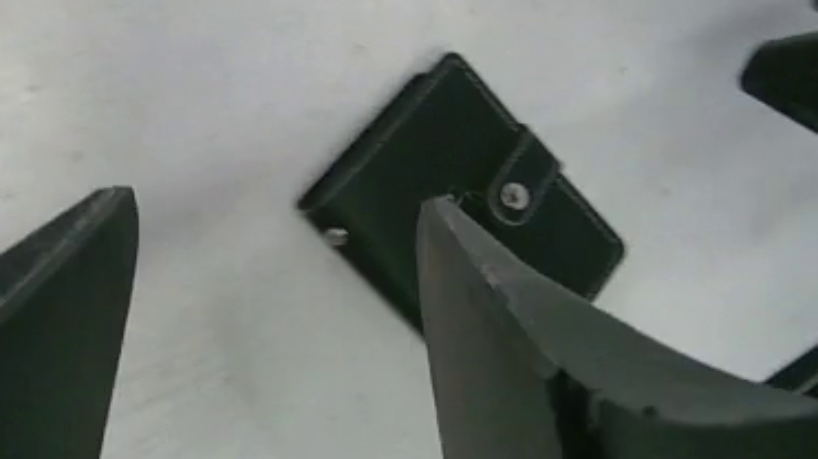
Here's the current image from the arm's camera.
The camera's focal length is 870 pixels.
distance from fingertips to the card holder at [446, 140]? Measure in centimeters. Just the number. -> 16.4
